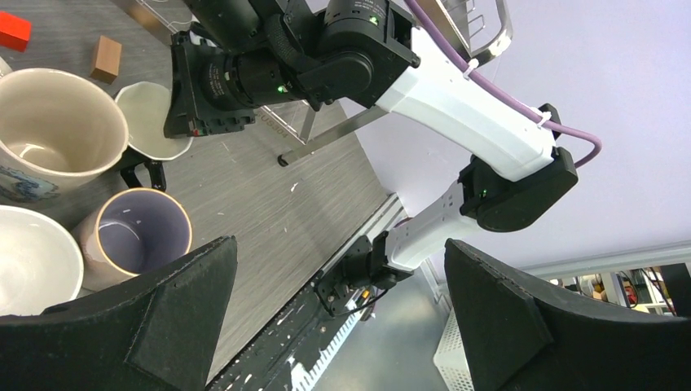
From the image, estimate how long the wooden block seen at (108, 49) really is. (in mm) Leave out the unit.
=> 57
